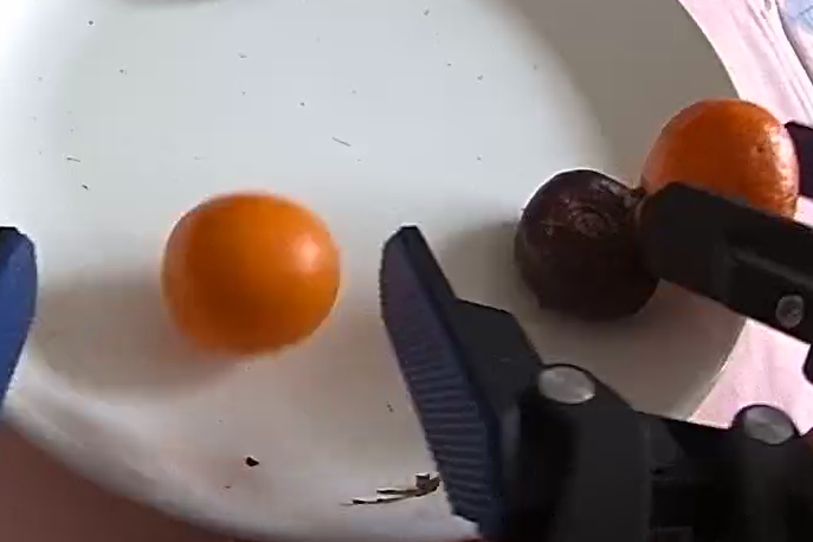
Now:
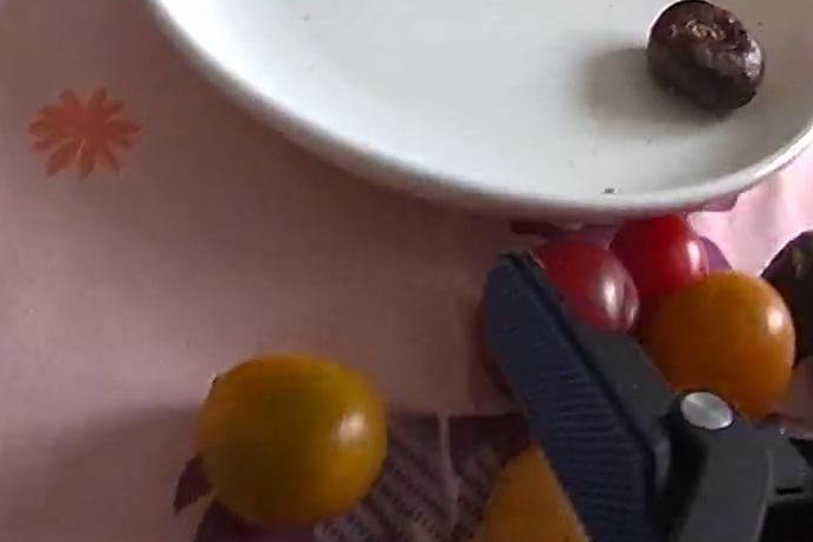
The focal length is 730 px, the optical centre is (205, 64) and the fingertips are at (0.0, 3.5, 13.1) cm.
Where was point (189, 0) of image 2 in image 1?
out of view
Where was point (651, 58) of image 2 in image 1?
[520, 250]
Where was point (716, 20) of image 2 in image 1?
[608, 206]
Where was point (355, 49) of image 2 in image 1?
[140, 235]
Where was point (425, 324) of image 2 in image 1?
out of view
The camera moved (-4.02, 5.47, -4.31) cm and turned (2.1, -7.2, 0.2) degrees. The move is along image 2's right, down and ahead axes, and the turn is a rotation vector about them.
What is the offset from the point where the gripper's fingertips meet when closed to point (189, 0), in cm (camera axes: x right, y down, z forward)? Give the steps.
In image 1: out of view, so can't triangulate
Depth ≈ 21.6 cm
Right of the camera = (x - centre x) · depth / focal length = (189 - 205) · 21.6 / 730 = -0.5 cm
Down from the camera = (y - centre y) · depth / focal length = (0 - 64) · 21.6 / 730 = -1.9 cm
Offset = (right, down, depth) - fingertips = (-0.5, -1.9, 21.6) - (0.0, 3.5, 13.1) = (-0.5, -5.4, 8.5) cm
Would the fingertips close on that exact spot? no
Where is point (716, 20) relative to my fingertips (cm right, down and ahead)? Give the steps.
In image 1: (608, 206)
Lens distortion: too large to triangulate
Depth ≈ 19.1 cm
Right of the camera ≈ 16.3 cm
Down from the camera ≈ -1.4 cm
Offset = (right, down, depth) - fingertips = (16.3, -1.4, 19.1) - (0.0, 3.5, 13.1) = (16.3, -4.9, 6.0) cm
Would the fingertips close on that exact spot? no
